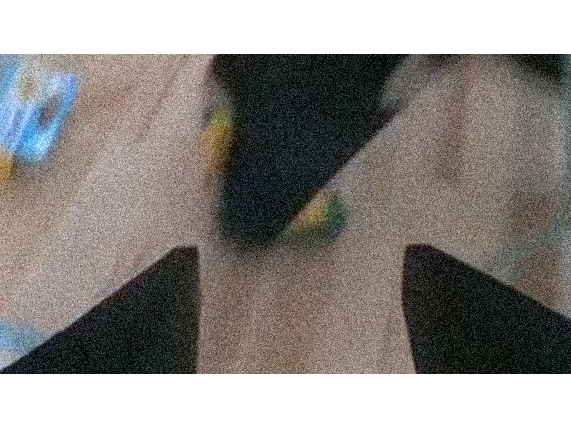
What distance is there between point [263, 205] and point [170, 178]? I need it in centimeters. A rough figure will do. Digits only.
20
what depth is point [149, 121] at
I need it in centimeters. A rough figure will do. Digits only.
47
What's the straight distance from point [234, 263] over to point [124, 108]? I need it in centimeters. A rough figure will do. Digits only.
14
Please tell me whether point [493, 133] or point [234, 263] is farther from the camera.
point [493, 133]
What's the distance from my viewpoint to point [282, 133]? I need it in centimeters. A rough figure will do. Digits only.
25
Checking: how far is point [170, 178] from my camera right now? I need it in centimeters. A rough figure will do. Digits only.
45
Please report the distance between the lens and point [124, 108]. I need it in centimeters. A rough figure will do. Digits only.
46
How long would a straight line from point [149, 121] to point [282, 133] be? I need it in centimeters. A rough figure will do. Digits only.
24
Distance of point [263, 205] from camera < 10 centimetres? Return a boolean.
False
